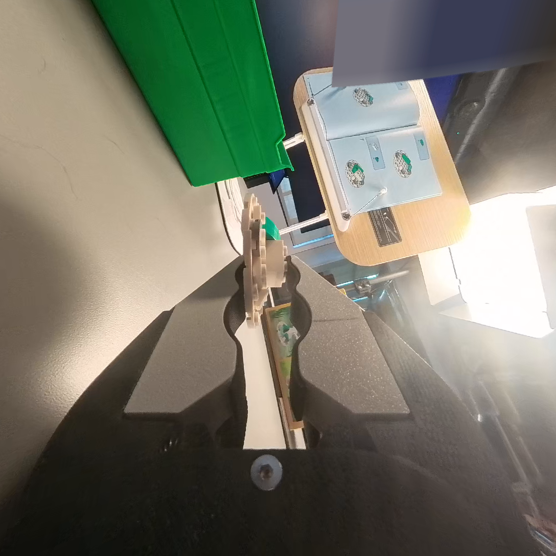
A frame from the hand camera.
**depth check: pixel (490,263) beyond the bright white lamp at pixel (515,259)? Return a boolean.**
true

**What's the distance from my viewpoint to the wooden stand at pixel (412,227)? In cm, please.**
43.8

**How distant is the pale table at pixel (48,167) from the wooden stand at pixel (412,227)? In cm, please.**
44.9

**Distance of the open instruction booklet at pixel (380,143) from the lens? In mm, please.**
450

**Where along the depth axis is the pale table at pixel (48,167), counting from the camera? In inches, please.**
4.2

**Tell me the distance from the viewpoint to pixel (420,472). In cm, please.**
5.2

